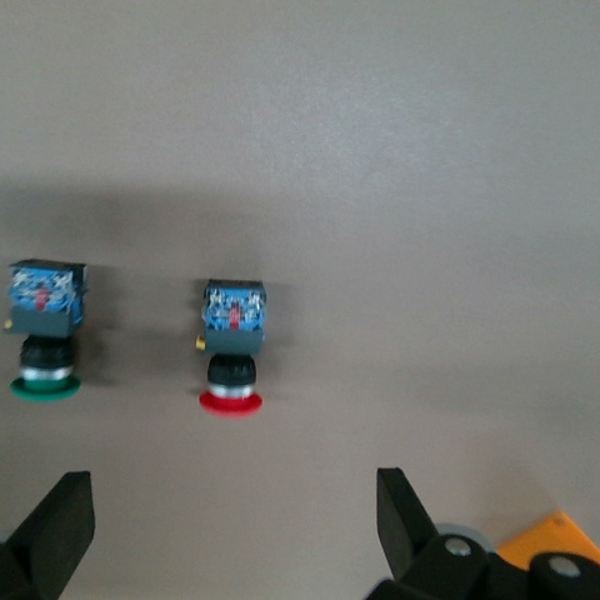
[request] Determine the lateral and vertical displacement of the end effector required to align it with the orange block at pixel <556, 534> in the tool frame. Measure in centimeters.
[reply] right 22 cm; down 12 cm
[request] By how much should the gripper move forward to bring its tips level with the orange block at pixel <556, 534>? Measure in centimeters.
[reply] 16 cm
